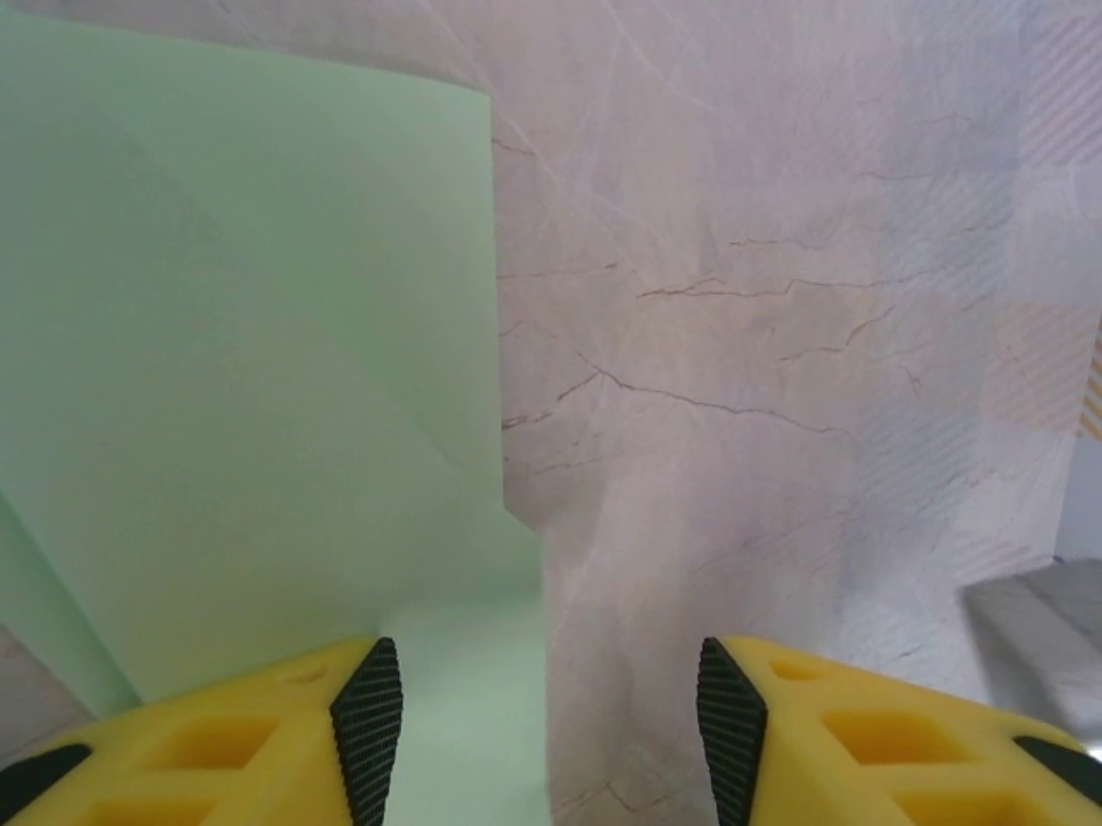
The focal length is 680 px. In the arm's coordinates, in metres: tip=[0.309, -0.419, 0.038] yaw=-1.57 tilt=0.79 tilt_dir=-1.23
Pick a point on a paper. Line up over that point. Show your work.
Paper: at (250, 446)
Going straight down, the gripper lands at: (469, 624)
Error right in the picture ~ -0.030 m
Error up in the picture ~ 0.035 m
Picture right, in the arm's axes = (cos(yaw), sin(yaw)) = (cos(-1.57), sin(-1.57)) = (0.001, -1.000)
Picture up, in the arm's axes = (-sin(yaw), cos(yaw)) = (1.000, 0.001)
Move = error right * picture right + error up * picture up = -0.030 * (0.001, -1.000) + 0.035 * (1.000, 0.001) = (0.035, 0.030) m
Target = tip + move = (0.309, -0.419) + (0.035, 0.030) = (0.344, -0.389) m
Distance to move = sqrt(0.035**2 + 0.030**2) = 0.046 m
Lined up before the move (within 0.02 m)? 0.046 >= 0.02, so no
